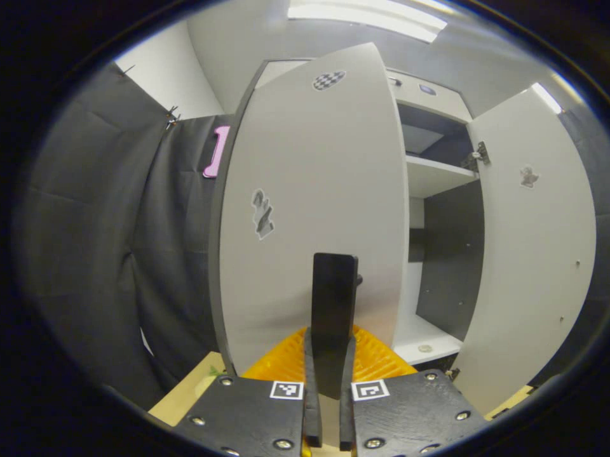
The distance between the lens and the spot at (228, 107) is seventy-five inches.
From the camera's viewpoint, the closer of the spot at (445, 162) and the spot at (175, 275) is the spot at (445, 162).
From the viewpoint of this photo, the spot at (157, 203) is thirty-one inches away.
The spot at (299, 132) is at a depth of eight inches.
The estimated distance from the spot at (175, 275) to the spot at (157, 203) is sixteen inches.
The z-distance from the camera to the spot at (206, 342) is thirty-one inches.
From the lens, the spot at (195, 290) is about thirty-two inches away.
